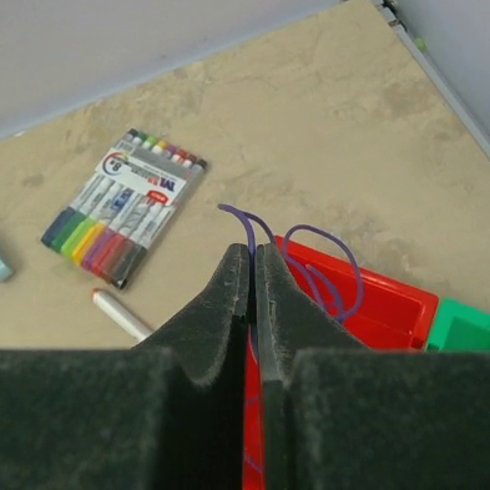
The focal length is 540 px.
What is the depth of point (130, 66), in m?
0.58
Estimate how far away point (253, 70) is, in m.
0.57
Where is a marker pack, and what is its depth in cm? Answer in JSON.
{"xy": [106, 228], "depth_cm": 49.0}
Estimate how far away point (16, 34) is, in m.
0.50
